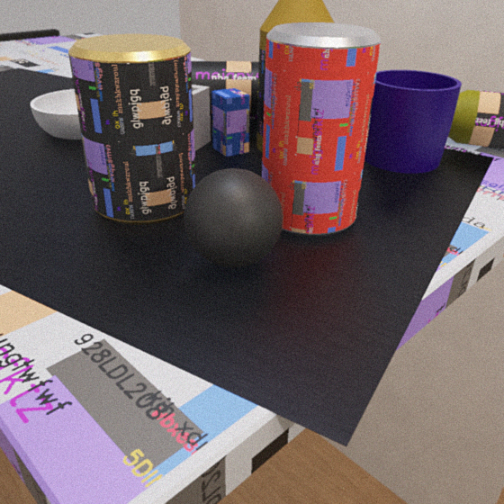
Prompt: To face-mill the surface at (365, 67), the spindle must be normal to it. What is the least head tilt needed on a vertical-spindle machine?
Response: 90 degrees.

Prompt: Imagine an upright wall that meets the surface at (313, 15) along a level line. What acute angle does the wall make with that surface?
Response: 35 degrees.

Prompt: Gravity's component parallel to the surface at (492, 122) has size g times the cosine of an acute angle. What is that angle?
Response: 9 degrees.

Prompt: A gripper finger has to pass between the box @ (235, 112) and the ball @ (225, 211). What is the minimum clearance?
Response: 143 mm.

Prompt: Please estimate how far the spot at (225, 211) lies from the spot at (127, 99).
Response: 95 mm.

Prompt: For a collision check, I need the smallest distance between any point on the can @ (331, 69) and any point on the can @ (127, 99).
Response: 48 mm.

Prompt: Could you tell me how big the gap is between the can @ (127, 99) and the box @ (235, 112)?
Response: 72 mm.

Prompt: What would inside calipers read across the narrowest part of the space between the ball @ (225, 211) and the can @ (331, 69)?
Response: 16 mm.

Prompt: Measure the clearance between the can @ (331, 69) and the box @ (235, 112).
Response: 95 mm.

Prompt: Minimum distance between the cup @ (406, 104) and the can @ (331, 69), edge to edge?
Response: 80 mm.

